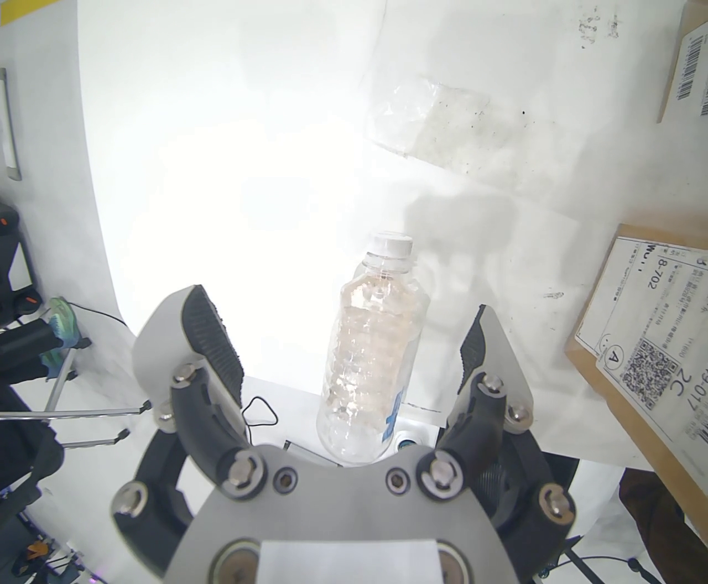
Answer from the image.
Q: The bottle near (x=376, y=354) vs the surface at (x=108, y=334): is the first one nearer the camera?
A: yes
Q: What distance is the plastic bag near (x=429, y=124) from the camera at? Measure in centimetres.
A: roughly 17.1 centimeters
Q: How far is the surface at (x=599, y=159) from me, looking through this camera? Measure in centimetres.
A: roughly 15.4 centimeters
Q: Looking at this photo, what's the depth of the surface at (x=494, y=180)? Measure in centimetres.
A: roughly 17.3 centimeters
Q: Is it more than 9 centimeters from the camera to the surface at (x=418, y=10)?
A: yes
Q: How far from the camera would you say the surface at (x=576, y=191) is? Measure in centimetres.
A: roughly 16.3 centimeters
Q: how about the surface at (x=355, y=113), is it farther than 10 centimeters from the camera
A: yes
